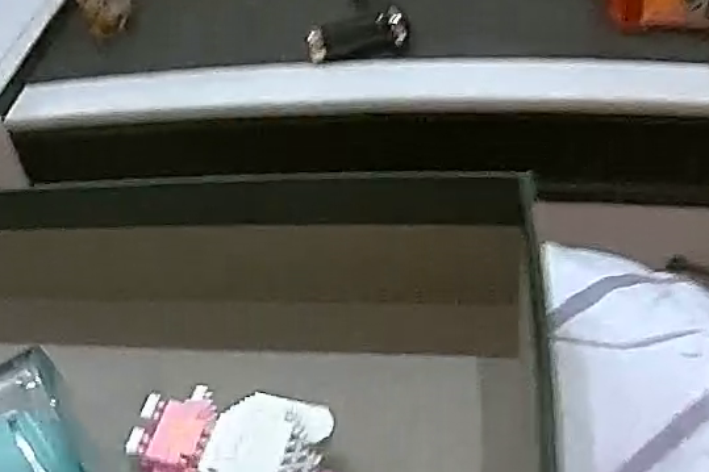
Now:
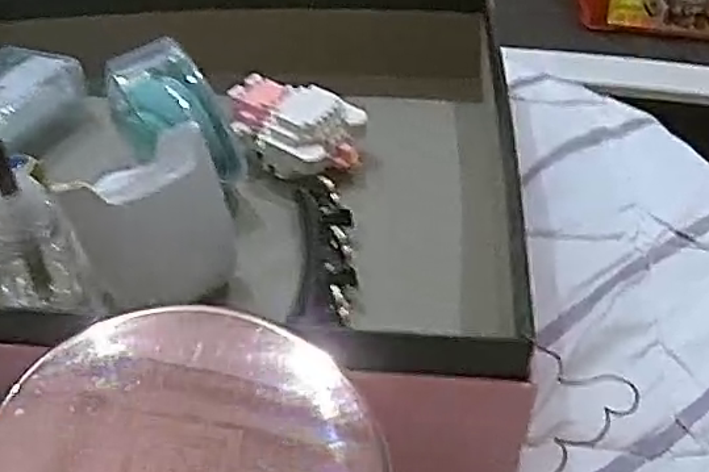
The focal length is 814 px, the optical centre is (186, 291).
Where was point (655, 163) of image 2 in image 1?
out of view
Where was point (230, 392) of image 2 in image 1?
out of view
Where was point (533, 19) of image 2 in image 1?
[554, 14]
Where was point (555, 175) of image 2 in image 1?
out of view
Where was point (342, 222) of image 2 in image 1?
out of view
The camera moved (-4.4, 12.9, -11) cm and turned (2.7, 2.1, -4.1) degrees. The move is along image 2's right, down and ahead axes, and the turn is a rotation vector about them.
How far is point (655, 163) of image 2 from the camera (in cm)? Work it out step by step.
In image 1: out of view, so can't triangulate
Depth by eye ≈ 30.9 cm
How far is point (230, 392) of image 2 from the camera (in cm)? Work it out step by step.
In image 1: out of view, so can't triangulate
Depth by eye ≈ 9.0 cm
